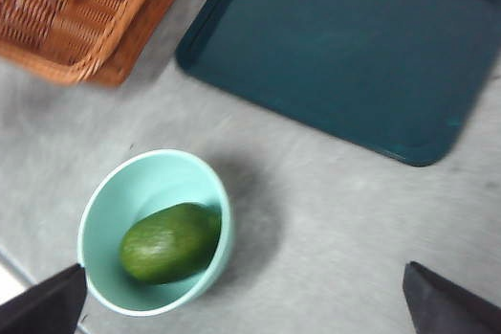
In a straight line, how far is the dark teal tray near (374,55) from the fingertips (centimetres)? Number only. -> 28.4
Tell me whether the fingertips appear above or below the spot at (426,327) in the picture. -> above
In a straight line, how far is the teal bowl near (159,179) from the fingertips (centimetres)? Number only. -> 23.5
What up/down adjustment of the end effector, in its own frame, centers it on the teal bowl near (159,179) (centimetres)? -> 5.8 down
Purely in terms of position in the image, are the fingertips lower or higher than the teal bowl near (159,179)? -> lower
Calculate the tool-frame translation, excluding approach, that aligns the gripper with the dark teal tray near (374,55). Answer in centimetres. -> 10.6 right; 3.4 up
